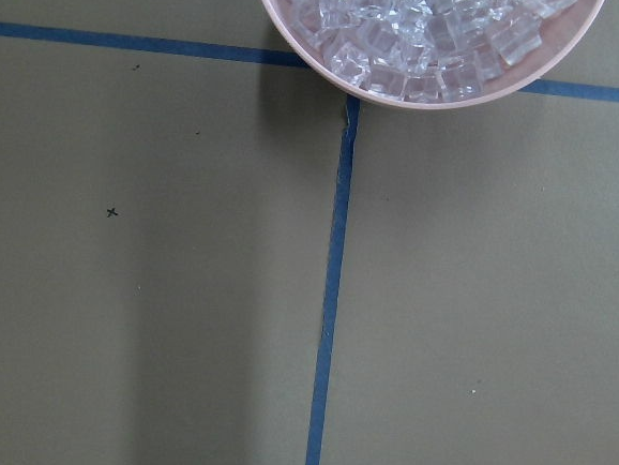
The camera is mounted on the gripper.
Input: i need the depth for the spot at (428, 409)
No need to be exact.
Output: 0.37 metres, roughly.
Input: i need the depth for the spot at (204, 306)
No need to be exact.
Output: 0.37 metres, roughly.
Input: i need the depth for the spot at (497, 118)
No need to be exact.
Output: 0.36 metres, roughly.
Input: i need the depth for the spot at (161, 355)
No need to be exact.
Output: 0.37 metres, roughly.
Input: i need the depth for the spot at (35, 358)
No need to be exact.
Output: 0.38 metres, roughly.
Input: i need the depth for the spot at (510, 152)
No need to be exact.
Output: 0.36 metres, roughly.
